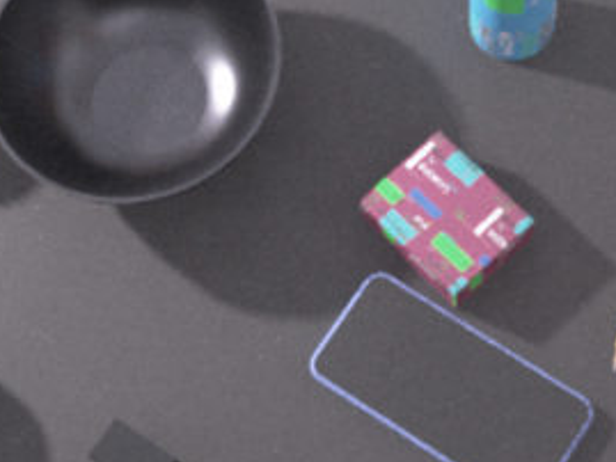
Q: Let me know the depth of the box seen at (447, 218). Answer in centimetres.
A: about 96.3 cm
Q: How far is the spot at (440, 412) from where the picture was taken (centimetres)?
A: about 94.6 cm
Q: Need depth of the spot at (356, 341) from the camera. Answer in centimetres.
A: about 96.6 cm
